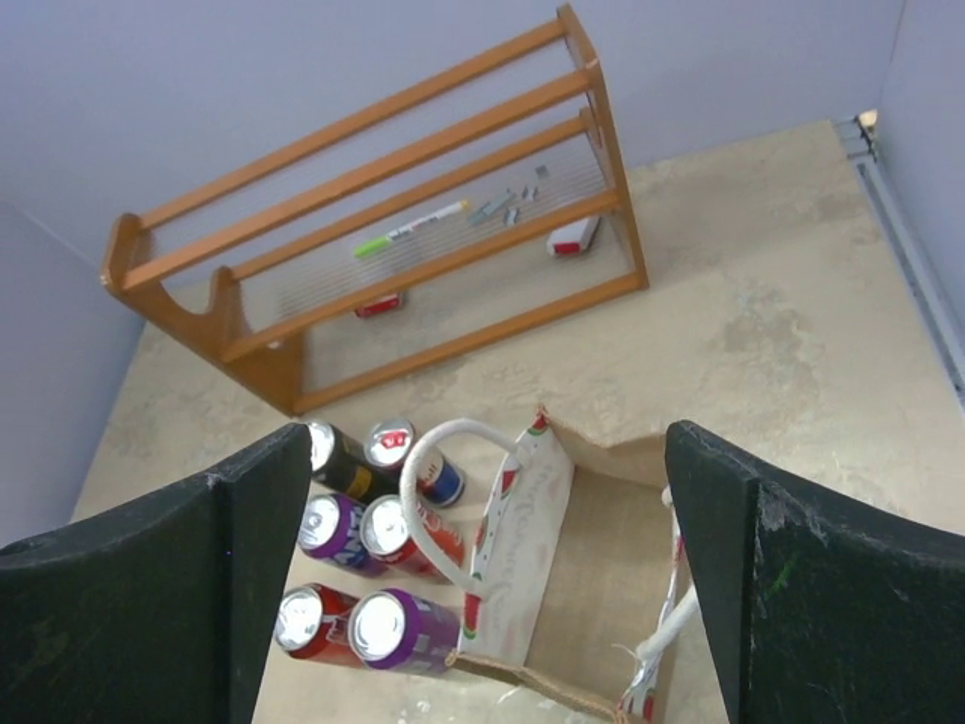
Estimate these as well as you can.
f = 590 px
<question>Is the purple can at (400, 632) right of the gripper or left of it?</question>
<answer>left</answer>
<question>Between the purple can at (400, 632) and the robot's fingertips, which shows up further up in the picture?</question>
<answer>the robot's fingertips</answer>
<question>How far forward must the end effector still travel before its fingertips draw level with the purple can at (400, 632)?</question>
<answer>0.055 m</answer>
